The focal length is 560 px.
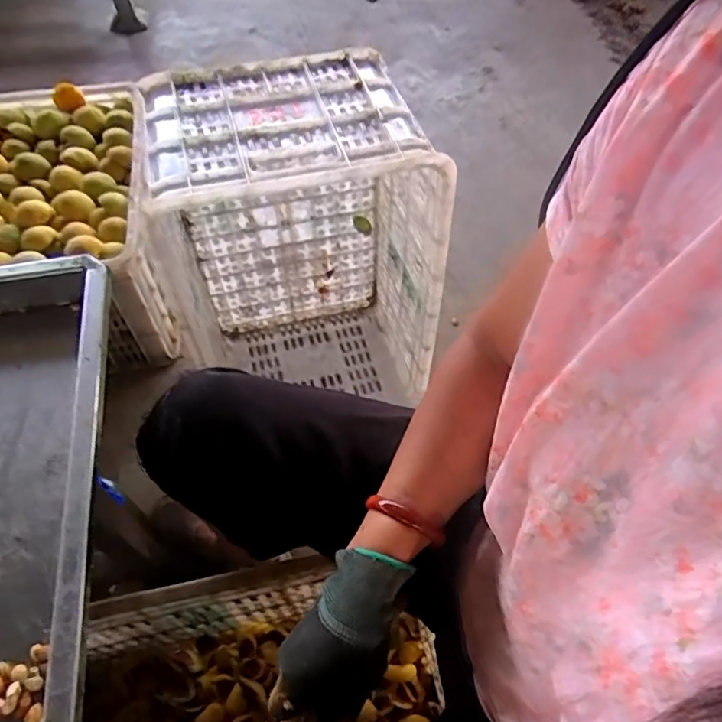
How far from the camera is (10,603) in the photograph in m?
0.479

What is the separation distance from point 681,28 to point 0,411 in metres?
0.645

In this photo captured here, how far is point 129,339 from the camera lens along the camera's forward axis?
102.7cm

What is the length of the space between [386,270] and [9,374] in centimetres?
60.6

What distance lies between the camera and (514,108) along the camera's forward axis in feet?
5.288

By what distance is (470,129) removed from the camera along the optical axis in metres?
1.583

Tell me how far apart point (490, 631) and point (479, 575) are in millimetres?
41

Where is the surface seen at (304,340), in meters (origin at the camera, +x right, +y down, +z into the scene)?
(-0.111, -0.034, 1.126)

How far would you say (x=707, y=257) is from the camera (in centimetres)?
21.5

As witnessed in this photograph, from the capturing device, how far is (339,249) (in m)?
1.038

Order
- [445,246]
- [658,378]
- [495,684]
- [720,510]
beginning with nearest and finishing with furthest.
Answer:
[720,510], [658,378], [495,684], [445,246]

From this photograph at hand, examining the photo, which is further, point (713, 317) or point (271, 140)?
point (271, 140)

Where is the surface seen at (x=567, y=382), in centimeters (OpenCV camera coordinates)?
(10.4, 1.2, 28.0)

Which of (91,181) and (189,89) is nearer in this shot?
(189,89)

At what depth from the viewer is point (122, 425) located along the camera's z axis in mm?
1017

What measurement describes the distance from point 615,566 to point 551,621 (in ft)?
0.242

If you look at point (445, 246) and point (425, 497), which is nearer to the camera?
point (425, 497)

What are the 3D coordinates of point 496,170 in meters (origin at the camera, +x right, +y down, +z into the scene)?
(0.347, -0.474, 1.482)

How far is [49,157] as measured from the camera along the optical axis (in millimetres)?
1132

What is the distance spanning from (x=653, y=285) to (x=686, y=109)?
0.230ft

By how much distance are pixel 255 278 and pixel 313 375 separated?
204 mm

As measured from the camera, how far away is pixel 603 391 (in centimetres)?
27.6

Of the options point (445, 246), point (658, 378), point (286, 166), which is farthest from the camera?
point (445, 246)
